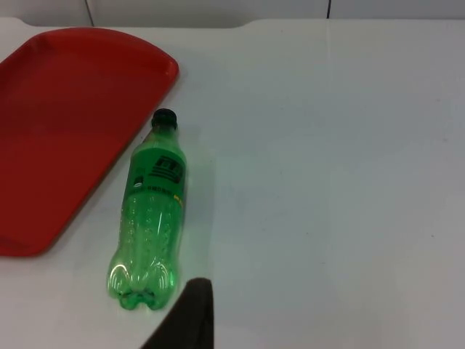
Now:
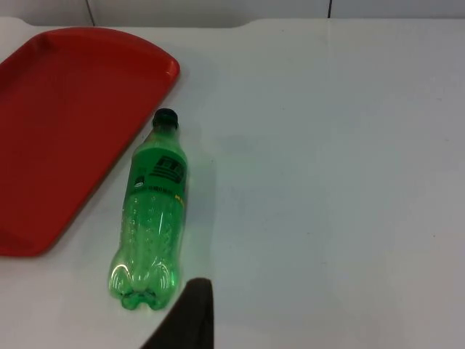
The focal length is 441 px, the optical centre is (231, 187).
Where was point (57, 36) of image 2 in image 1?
[56, 37]
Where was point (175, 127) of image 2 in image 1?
[174, 127]
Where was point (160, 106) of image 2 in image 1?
[159, 106]
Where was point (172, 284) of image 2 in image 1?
[171, 284]
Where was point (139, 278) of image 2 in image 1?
[138, 278]
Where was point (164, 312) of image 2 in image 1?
[163, 312]
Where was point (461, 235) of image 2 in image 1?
[460, 235]
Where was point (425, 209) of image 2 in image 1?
[424, 208]
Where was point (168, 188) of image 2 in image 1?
[167, 188]
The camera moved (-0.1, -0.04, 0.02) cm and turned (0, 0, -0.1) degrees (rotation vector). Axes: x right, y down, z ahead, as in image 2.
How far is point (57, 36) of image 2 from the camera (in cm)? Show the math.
Same point in image 1: (56, 37)
Lens distortion: small
With the camera's turn undone = (56, 37) rotated by (0, 0, 0.1) degrees = (56, 37)
Disparity in x = 56 − 57 = -1 px, too small to triangulate
Estimated depth ≈ 68.5 cm
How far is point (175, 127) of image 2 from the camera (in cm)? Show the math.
Same point in image 1: (174, 127)
Lens distortion: small
With the camera's turn undone = (174, 127) rotated by (0, 0, 0.1) degrees = (174, 127)
Disparity in x = 174 − 175 = -1 px, too small to triangulate
Estimated depth ≈ 54.4 cm
